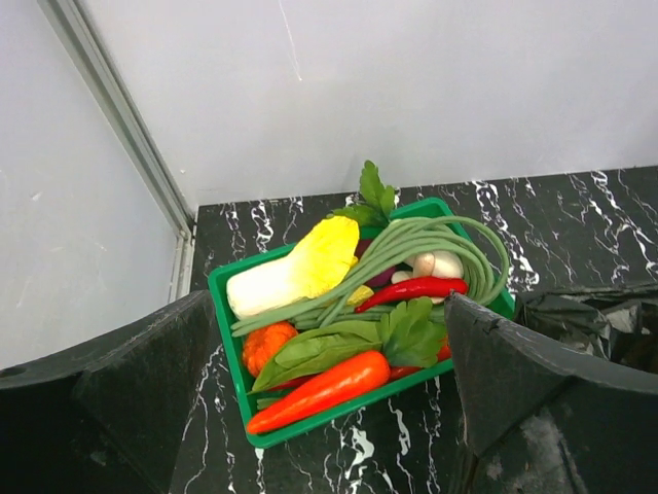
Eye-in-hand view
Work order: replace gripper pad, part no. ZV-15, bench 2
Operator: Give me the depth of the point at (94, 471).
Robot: 77 millimetres.
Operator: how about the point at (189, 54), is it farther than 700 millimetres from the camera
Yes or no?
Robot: No.
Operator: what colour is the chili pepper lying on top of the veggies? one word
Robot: Red
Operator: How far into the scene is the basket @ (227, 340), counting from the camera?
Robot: 509 millimetres.
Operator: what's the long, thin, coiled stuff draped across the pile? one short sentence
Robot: It looks like a bundle of long beans.
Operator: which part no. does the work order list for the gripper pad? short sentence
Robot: The gripper pad's part number is ZV-15.
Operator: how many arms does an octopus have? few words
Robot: Eight arms
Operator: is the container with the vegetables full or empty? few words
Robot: Full of vegetables
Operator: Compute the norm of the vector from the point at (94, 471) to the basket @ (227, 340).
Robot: 446 millimetres.
